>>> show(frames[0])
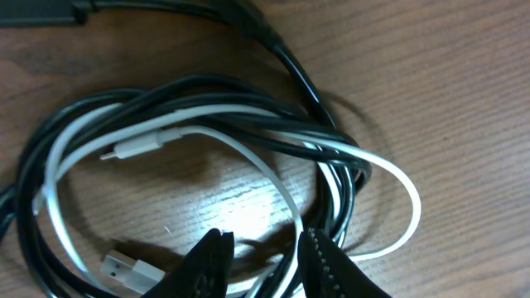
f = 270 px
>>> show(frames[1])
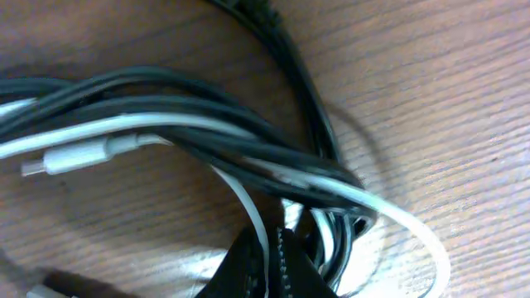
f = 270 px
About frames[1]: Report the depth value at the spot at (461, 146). 9.7 cm
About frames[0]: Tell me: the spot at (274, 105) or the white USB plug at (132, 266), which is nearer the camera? the spot at (274, 105)
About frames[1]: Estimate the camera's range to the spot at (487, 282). 11.6 cm
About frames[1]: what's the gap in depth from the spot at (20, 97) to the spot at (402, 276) 3.5 cm
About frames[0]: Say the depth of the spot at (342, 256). 7.3 cm
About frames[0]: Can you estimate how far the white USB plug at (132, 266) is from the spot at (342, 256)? 9.9 cm
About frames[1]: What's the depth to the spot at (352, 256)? 10.5 cm
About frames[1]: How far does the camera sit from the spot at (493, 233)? 10.9 cm
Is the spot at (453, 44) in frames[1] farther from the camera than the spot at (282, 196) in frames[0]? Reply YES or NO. NO
